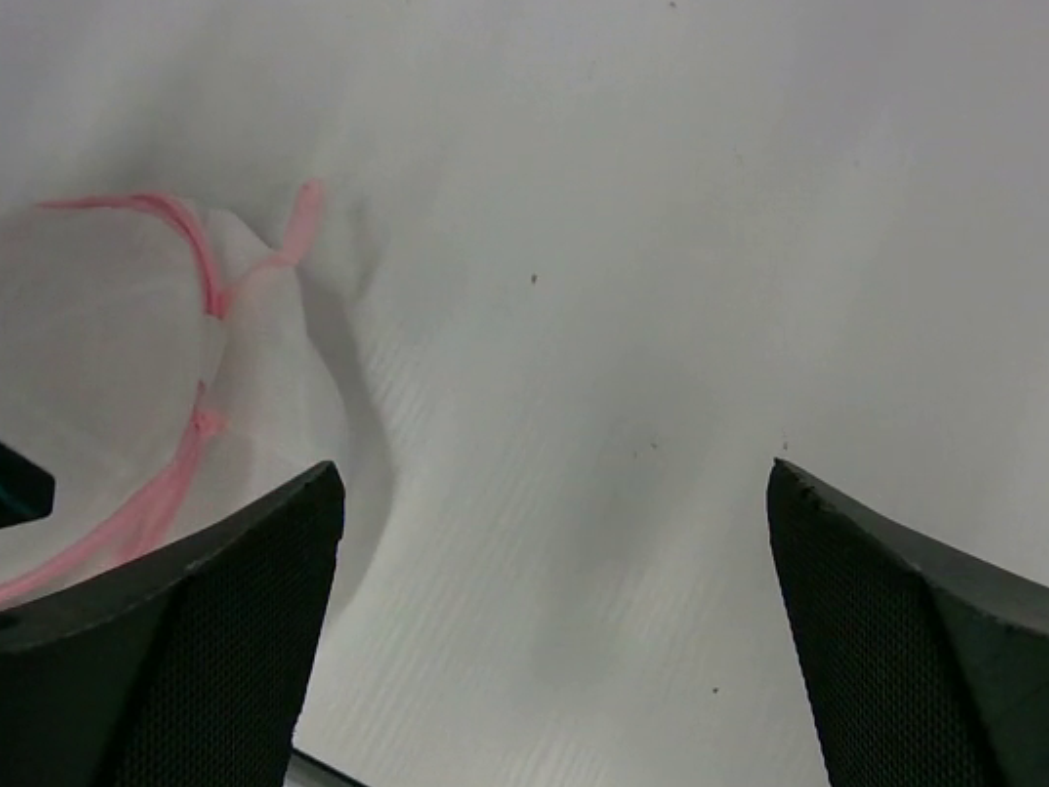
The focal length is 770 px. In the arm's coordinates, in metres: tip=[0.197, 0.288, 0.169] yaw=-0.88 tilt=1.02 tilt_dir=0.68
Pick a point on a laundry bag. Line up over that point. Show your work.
Laundry bag: at (124, 334)
Spot straight below the gripper: (549, 487)
Error right in the image ≈ -0.171 m
Error up in the image ≈ 0.062 m
Image right, in the arm's axes = (cos(yaw), sin(yaw)) = (cos(-0.88), sin(-0.88)) = (0.637, -0.771)
Image up, in the arm's axes = (-sin(yaw), cos(yaw)) = (0.771, 0.637)
Move = error right × image right + error up × image up = -0.171 × (0.637, -0.771) + 0.062 × (0.771, 0.637) = (-0.061, 0.171) m
New position = tip + move = (0.197, 0.288) + (-0.061, 0.171) = (0.136, 0.459) m
Distance to move = √((-0.061)² + 0.171²) = 0.182 m
Lined up before the move (within 0.02 m)? 0.182 ≥ 0.02, so no
